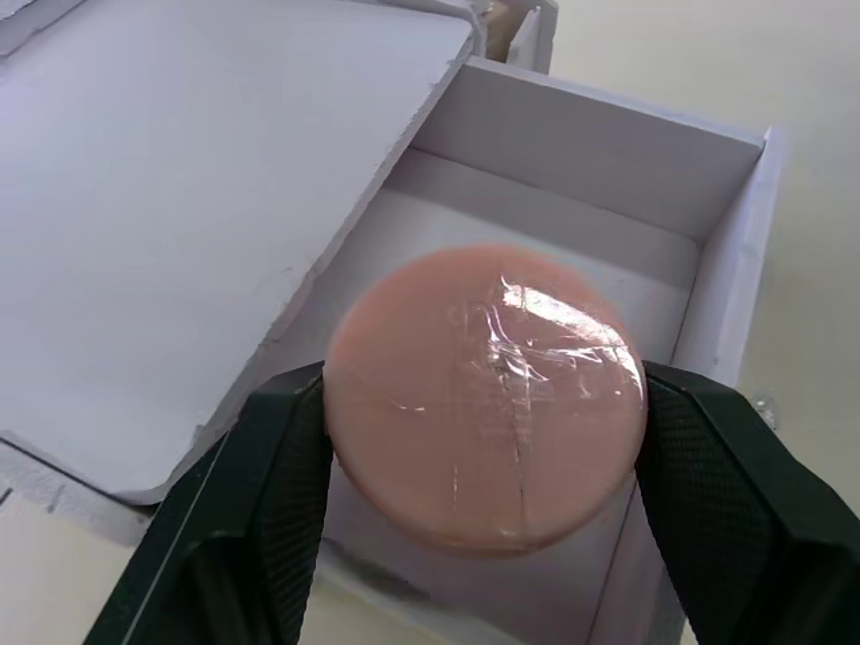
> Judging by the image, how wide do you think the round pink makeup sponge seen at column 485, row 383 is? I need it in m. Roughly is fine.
0.05 m.
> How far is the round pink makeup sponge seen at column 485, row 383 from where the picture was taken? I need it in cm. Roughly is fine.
8 cm.
